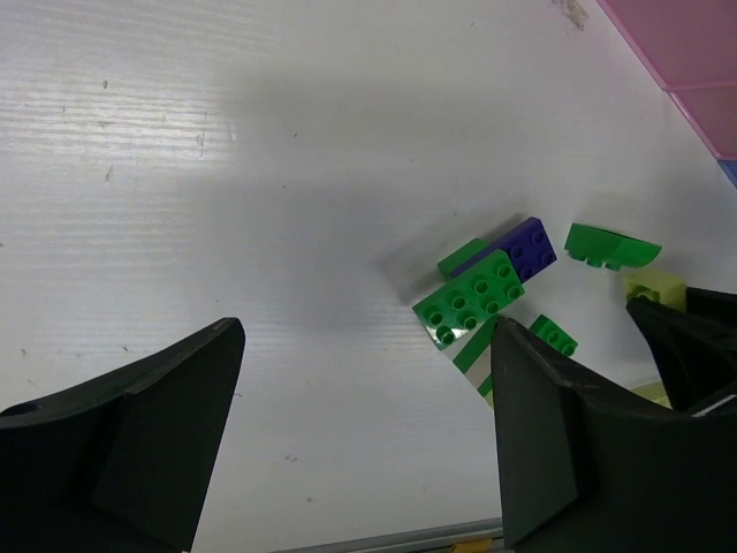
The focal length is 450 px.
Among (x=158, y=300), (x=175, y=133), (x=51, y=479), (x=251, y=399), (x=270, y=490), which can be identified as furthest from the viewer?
(x=270, y=490)

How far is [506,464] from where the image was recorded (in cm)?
12.0

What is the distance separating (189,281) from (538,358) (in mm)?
209

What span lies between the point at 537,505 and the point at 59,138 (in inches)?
10.09

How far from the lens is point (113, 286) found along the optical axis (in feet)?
0.817

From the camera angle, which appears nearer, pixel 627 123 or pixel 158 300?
pixel 158 300

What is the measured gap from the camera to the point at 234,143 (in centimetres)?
24.2

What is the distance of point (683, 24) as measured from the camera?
244mm

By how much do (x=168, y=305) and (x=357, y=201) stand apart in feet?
0.411

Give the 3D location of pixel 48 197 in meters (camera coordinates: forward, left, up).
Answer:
(0.228, 0.163, 0.042)

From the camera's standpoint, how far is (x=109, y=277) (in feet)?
0.811

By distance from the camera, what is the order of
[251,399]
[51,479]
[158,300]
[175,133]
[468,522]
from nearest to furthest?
[51,479]
[175,133]
[158,300]
[251,399]
[468,522]

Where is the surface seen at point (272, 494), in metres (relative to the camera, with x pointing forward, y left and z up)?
(0.319, 0.068, -0.152)

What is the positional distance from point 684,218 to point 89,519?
0.394 m

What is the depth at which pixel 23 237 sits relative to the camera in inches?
9.09

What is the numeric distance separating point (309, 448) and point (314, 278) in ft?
0.409

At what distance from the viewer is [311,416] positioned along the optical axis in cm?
30.7

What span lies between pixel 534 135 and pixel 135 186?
23.6cm

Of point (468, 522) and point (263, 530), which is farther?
point (468, 522)

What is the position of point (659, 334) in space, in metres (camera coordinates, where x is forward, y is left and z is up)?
(0.288, -0.187, -0.035)

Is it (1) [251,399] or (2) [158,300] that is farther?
(1) [251,399]

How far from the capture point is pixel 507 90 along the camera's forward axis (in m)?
0.270

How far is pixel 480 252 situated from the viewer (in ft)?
0.902
